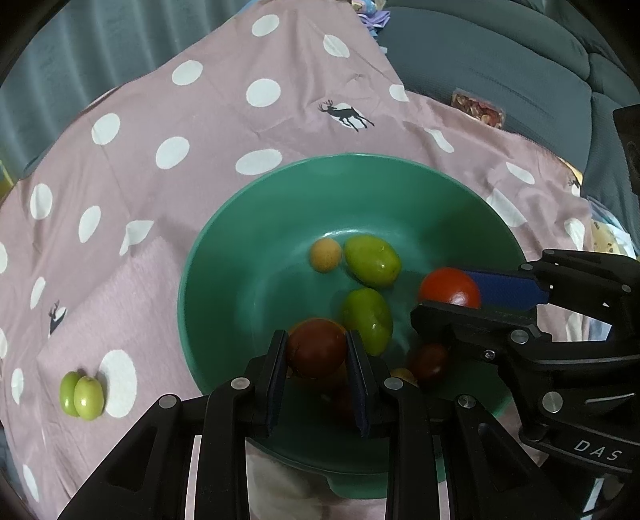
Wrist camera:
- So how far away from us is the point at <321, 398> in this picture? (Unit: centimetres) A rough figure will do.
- 14cm
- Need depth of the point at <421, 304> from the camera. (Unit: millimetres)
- 92mm
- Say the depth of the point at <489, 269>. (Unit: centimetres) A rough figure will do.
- 10cm
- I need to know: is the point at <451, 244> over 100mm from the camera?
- yes
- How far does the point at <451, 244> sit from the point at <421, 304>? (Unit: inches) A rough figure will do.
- 4in
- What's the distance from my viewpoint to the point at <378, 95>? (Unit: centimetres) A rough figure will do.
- 40cm
